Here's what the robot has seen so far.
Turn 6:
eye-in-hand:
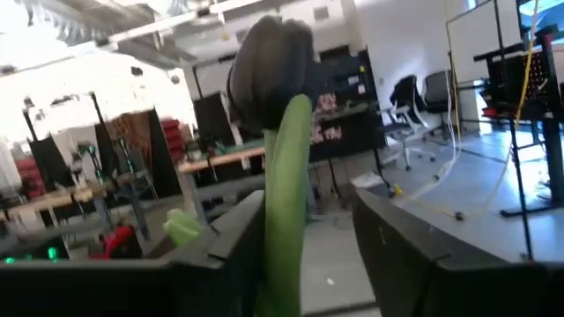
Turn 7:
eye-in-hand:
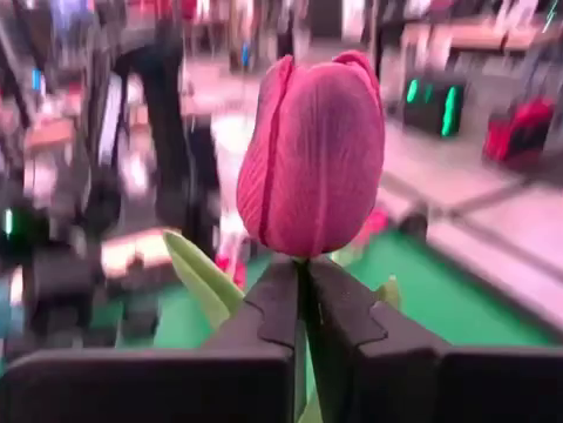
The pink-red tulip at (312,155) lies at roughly 0.09 metres from the camera.
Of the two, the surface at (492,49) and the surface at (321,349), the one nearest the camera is the surface at (321,349).
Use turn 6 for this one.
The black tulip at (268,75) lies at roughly 0.10 metres from the camera.
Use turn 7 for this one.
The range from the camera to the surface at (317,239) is 0.10 metres.
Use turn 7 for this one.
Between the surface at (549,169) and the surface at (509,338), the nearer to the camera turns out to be the surface at (509,338).
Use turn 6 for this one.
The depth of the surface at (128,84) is 4.13 metres.
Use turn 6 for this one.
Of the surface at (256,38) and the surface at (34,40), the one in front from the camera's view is the surface at (256,38).
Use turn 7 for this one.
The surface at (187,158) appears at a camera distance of 0.59 metres.
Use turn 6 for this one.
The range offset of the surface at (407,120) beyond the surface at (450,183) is 1.13 metres.
